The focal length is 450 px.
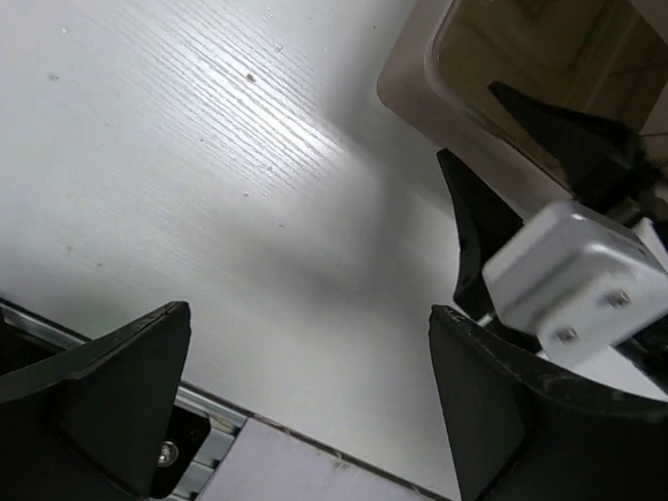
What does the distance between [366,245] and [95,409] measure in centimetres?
28.3

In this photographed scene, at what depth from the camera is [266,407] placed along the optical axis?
13.80 inches

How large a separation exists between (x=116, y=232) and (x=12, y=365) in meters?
0.10

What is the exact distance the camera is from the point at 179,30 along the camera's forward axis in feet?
0.94

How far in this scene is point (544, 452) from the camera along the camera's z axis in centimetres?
6.9

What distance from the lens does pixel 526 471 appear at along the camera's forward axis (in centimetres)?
7.5

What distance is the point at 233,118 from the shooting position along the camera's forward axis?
30.8 cm

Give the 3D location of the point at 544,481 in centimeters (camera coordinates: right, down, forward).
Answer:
(3.3, 3.6, 6.9)

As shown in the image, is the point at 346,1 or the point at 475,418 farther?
the point at 346,1

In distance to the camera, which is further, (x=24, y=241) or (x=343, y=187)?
(x=343, y=187)

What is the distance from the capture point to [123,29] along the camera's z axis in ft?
0.91

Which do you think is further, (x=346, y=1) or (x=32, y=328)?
(x=346, y=1)

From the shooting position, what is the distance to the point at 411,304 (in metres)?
0.38

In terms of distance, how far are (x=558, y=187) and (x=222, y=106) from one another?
0.23 m

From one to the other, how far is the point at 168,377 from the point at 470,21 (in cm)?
35.2

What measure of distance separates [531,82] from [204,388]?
0.36 meters

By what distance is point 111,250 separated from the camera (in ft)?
0.96

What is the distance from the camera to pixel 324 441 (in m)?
0.37

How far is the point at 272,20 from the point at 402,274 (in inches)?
8.37

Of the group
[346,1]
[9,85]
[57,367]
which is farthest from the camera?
[346,1]

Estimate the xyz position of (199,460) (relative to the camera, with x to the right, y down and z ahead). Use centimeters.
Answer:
(-10.2, 16.0, 33.7)

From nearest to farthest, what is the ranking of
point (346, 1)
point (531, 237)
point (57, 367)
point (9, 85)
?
point (57, 367) → point (531, 237) → point (9, 85) → point (346, 1)

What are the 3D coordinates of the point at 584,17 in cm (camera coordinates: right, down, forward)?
(21.6, -20.1, 39.6)
